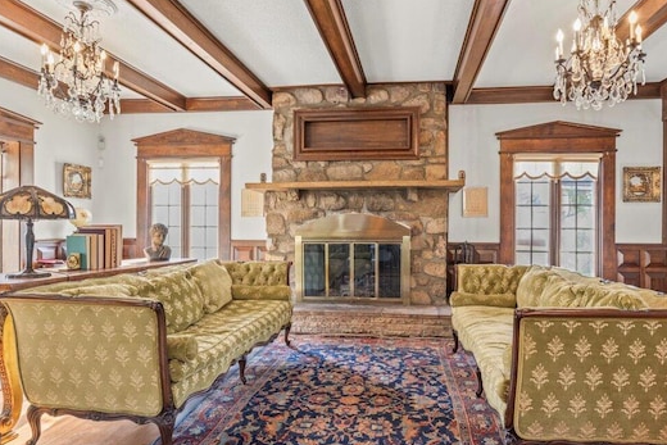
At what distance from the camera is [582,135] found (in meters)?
4.77

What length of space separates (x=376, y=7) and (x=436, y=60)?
1261 mm

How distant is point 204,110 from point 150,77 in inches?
36.1

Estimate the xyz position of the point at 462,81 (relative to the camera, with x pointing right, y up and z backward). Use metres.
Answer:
(1.38, 1.50, -4.16)

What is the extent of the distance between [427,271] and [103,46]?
4.08 m

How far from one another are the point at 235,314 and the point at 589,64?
319cm

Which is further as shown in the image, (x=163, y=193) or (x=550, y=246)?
(x=163, y=193)

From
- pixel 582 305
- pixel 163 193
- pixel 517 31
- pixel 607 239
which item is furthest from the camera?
pixel 163 193

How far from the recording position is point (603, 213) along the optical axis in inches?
187

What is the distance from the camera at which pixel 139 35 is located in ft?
12.1

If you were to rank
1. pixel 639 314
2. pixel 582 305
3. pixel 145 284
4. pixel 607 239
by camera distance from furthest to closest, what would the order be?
pixel 607 239 > pixel 145 284 > pixel 582 305 > pixel 639 314

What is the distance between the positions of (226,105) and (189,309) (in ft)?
11.4

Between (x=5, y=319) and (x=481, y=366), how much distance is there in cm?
264

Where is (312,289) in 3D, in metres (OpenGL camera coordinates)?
(-0.25, -0.82, -4.88)

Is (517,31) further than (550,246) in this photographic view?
No

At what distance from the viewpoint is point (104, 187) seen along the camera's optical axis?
19.1ft

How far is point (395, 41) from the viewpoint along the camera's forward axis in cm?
368

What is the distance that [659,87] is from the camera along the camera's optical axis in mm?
4523

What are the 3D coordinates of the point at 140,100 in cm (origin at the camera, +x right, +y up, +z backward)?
(-263, 167, -569)

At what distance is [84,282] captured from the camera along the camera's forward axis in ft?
8.09

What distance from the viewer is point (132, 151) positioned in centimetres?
581

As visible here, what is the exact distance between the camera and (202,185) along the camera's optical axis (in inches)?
228

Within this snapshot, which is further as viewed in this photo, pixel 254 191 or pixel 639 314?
pixel 254 191
